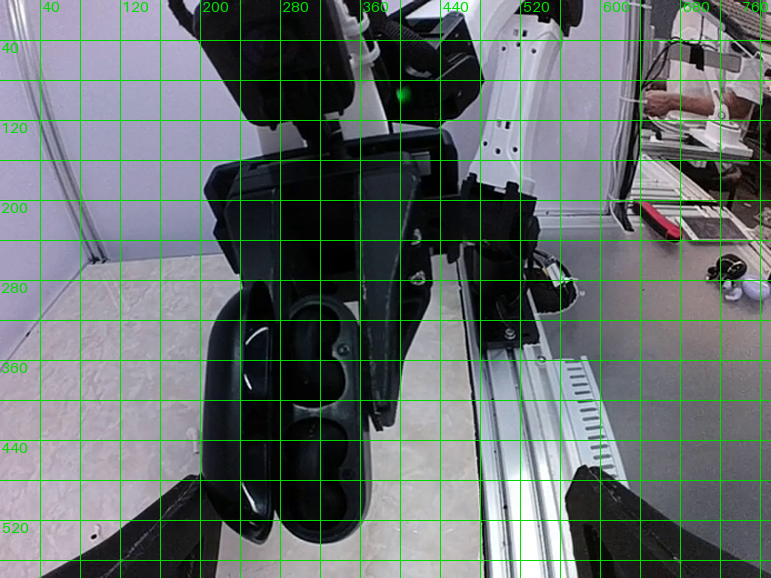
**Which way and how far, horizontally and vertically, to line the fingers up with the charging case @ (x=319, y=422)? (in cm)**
left: 1.8 centimetres, up: 1.2 centimetres

